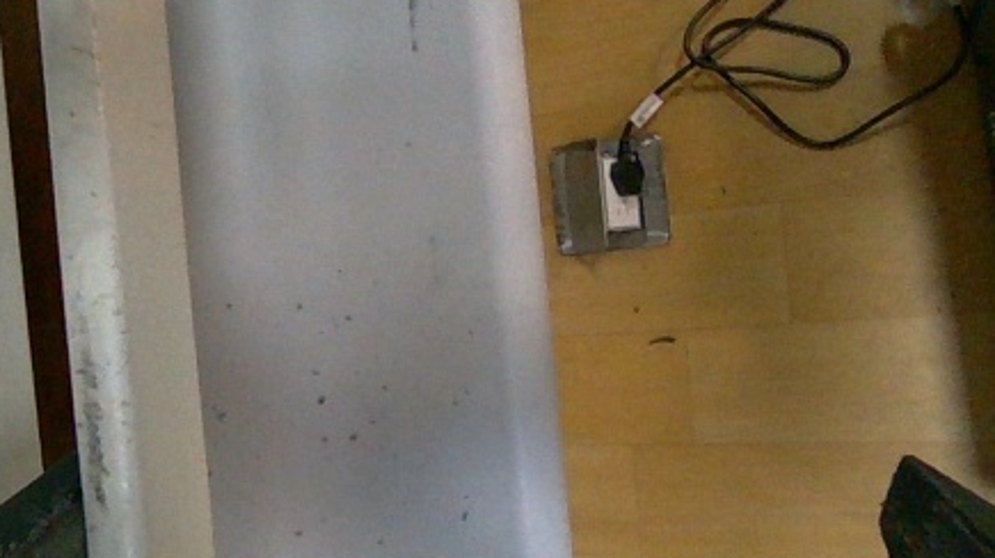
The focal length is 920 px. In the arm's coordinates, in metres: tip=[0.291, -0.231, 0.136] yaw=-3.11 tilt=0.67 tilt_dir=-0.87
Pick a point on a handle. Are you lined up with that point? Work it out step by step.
Handle: pixel (117, 323)
Going straight down, the gripper lands at: (801, 330)
Offset right in the picture: about -0.029 m
Offset up in the picture: about 0.020 m
Picture right, in the arm's axes = (cos(yaw), sin(yaw)) = (cos(-3.11), sin(-3.11)) = (-1.000, -0.032)
Picture up, in the arm's axes = (-sin(yaw), cos(yaw)) = (0.032, -1.000)
Move = offset right * picture right + offset up * picture up = -0.029 * (-1.000, -0.032) + 0.020 * (0.032, -1.000) = (0.030, -0.019) m
Target = tip + move = (0.291, -0.231) + (0.030, -0.019) = (0.321, -0.250) m
Length of the move = sqrt(0.030^2 + (-0.019)^2) = 0.036 m
Lined up (within 0.02 m)? 0.036 >= 0.02, so no
